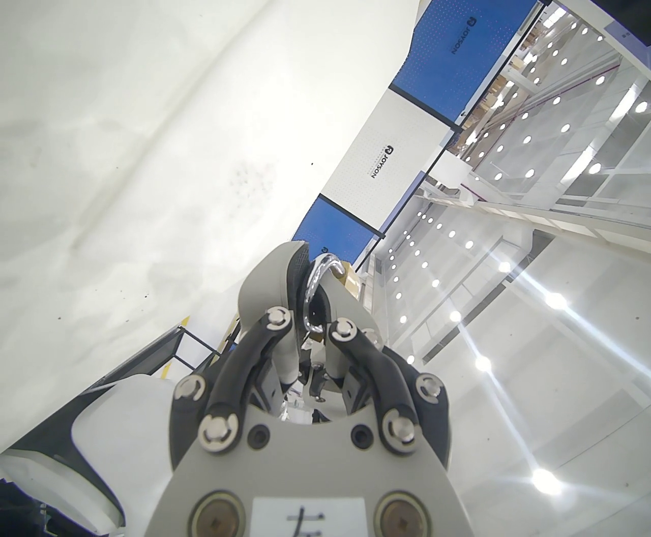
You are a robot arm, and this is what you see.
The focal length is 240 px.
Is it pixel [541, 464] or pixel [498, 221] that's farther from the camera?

pixel [498, 221]

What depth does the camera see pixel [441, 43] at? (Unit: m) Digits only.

2.26

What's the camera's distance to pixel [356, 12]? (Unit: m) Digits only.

0.23

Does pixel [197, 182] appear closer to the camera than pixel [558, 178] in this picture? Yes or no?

yes

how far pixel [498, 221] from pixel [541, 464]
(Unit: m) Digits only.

7.65

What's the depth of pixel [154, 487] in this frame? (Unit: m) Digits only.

0.32

